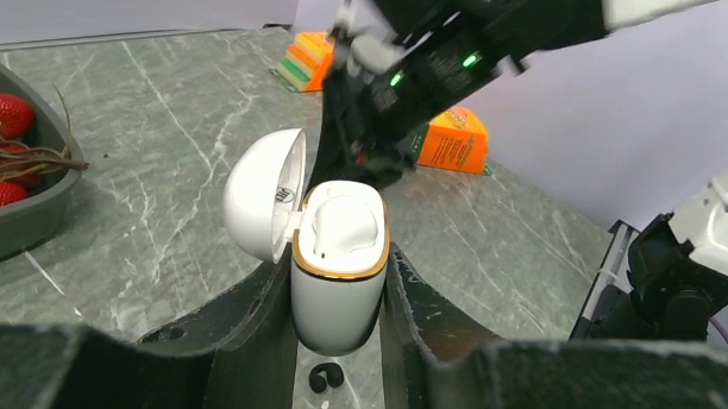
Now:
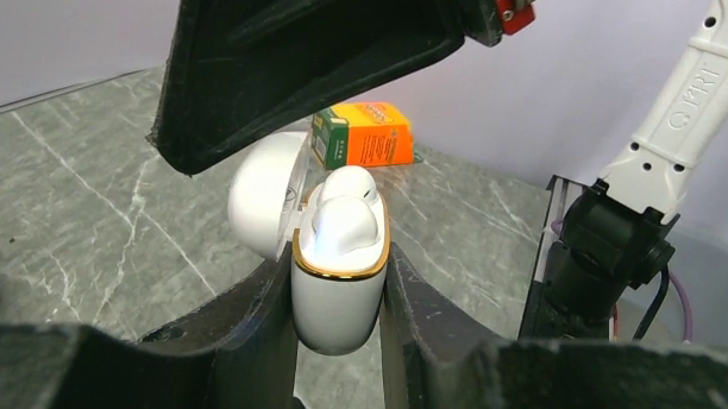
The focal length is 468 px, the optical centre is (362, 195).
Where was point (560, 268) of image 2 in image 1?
[612, 310]
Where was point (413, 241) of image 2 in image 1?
[469, 249]
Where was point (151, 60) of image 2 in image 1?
[251, 22]
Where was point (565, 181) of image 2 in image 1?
[630, 228]
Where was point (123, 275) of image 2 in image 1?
[196, 211]
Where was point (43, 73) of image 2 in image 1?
[155, 12]
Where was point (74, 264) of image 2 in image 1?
[155, 190]
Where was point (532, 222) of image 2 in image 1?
[589, 260]
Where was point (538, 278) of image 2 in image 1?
[586, 315]
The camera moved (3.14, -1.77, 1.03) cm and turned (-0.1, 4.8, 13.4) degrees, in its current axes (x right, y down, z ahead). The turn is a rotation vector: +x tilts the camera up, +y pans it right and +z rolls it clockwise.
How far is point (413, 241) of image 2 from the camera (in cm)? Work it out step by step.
Match in image 1: (469, 249)
Lens distortion: small
Corrected for the turn = (469, 249) rotated by (0.1, -4.8, -13.4) degrees = (438, 226)
Parallax in x = 438 − 413 = 25 px
Pixels from centre = 438 − 362 = 76 px
Depth = (focal length × move right − pixels from centre × move ahead) / parallax = (468 × 3.14 − 76 × 1.03) / 25 = (1469.52 − 78.28) / 25 = 1391.24 / 25 = 55.6 cm
